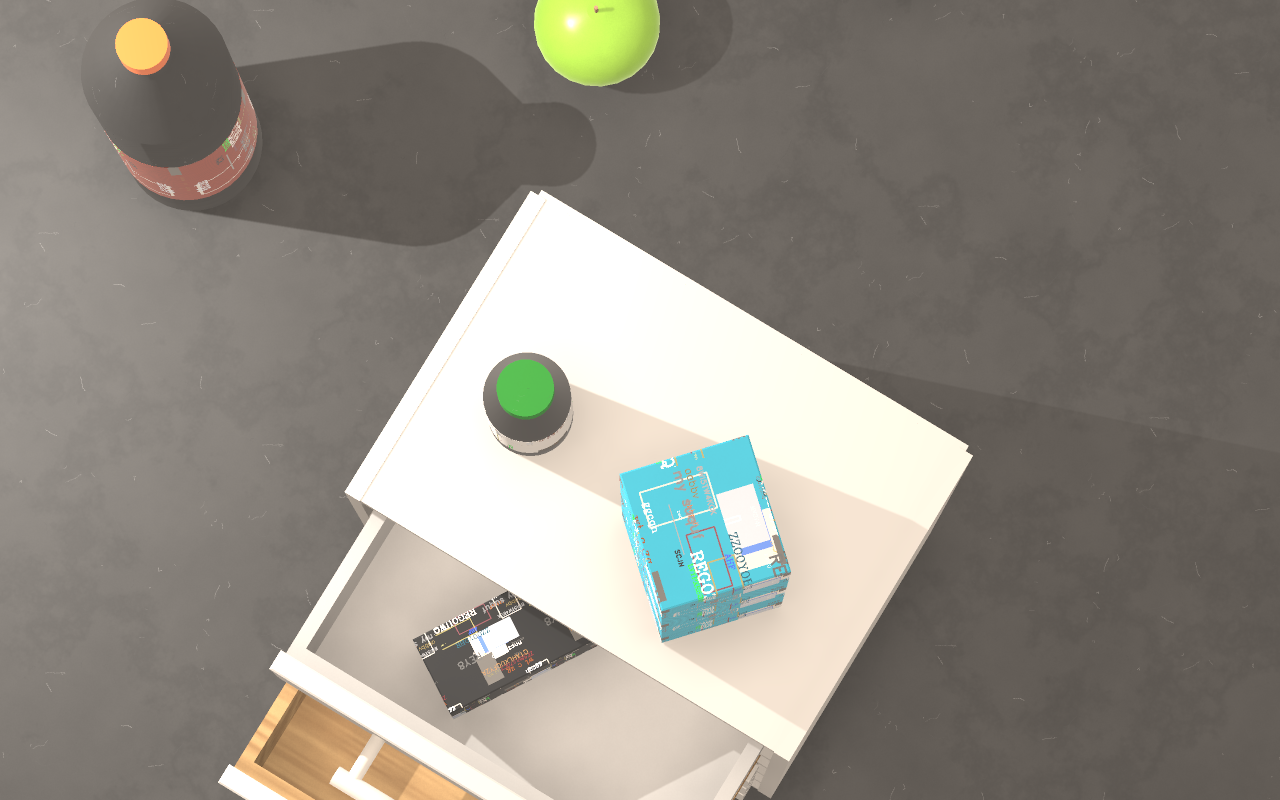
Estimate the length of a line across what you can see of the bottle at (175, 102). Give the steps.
Physical size ≈ 8.6 cm
Edge pixels: (111, 141), (235, 66)
Size in the image = √((235 - 111)² + (141 - 66)²) = 145 px
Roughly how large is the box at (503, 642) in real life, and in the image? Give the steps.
Physical size ≈ 7.3 cm
Edge pixels: (433, 679), (552, 618)
Size in the image = √((552 - 433)² + (679 - 618)²) = 134 px
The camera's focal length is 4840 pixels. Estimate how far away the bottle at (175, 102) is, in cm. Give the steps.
Distance = focal length × physical size / size in the image = 4840 × 8.6 / 145 = 287.1 cm
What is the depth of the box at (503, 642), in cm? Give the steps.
Distance = focal length × physical size / size in the image = 4840 × 7.3 / 134 = 263.7 cm
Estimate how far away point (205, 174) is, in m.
2.958
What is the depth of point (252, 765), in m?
2.703
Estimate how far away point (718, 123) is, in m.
3.071
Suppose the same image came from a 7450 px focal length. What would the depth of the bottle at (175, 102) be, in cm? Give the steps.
Distance = focal length × physical size / size in the image = 7450 × 8.6 / 145 = 441.9 cm
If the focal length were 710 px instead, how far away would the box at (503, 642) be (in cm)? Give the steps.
Distance = focal length × physical size / size in the image = 710 × 7.3 / 134 = 38.7 cm
